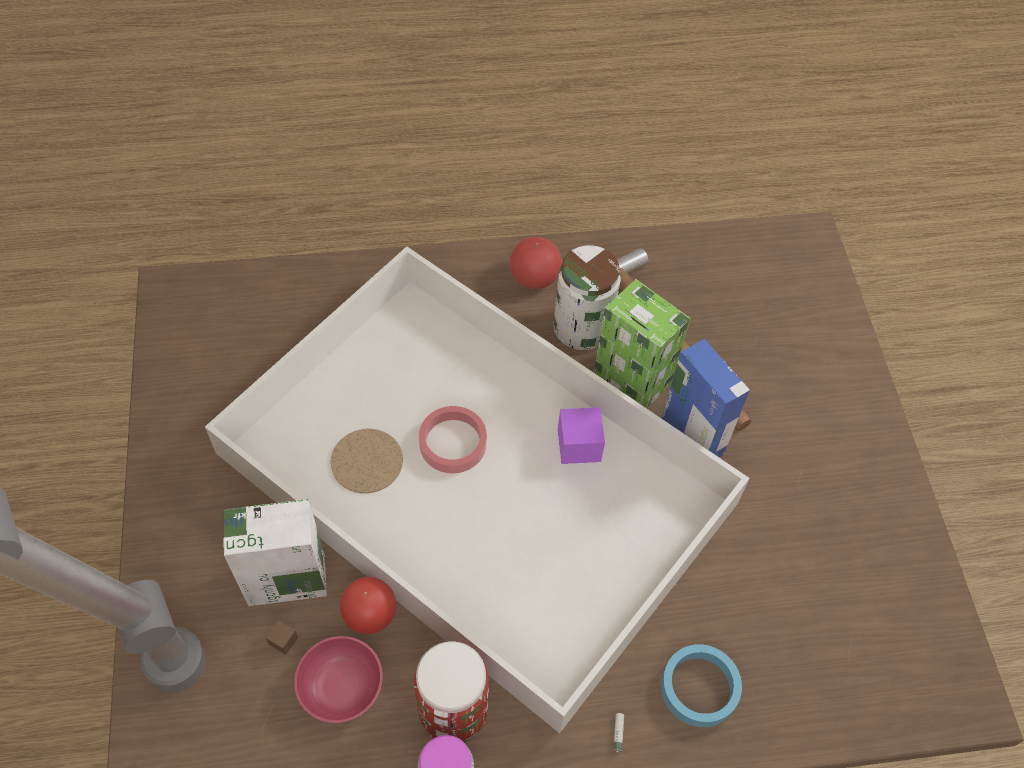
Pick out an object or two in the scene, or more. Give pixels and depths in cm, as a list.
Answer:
- box [705, 398]: 142.6 cm
- cube [282, 637]: 136.2 cm

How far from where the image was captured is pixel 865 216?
2.739 meters

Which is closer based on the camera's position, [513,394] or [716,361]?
[716,361]

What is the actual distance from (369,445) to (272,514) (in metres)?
0.256

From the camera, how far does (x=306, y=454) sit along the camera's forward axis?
152.4 centimetres

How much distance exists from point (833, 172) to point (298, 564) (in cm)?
198.9

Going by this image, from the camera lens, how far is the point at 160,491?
4.893 ft

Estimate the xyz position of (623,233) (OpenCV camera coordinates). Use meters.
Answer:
(0.177, -0.239, 1.754)

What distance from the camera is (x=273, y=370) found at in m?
1.510

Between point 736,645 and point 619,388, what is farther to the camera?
point 619,388

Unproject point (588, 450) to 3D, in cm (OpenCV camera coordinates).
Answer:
(10.4, 9.0, 150.0)

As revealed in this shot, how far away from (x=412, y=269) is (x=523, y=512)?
1.367ft

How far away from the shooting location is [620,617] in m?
1.413

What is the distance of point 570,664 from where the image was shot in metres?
1.379

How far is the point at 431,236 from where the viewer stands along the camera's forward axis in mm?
2665

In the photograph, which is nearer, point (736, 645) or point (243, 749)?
point (243, 749)

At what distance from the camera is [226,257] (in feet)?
8.574

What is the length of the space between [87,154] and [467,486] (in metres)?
1.770
